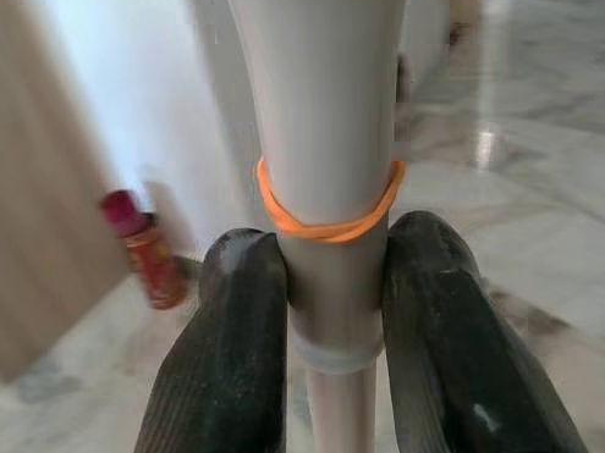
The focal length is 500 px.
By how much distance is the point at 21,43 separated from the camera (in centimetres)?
101.1

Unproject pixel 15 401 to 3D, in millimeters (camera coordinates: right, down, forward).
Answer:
(-619, 377, 1073)

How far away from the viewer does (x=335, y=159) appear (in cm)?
7.1

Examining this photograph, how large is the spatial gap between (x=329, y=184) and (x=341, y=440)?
8.5 centimetres

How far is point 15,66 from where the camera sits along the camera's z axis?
1.007 m

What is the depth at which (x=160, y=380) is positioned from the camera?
76 millimetres

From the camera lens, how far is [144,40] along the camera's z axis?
0.923m

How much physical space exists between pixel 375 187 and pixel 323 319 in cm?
3.2

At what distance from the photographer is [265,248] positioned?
0.085 metres

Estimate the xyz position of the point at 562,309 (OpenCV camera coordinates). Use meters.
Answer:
(0.526, 0.168, 1.016)

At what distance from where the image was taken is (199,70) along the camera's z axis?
907 mm

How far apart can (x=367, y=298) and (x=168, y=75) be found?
37.05 inches

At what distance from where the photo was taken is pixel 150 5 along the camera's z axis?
2.881ft

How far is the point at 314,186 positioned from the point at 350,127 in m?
0.011

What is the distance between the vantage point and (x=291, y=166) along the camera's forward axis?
74 millimetres

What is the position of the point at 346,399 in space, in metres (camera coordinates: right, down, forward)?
(0.010, 0.041, 0.120)
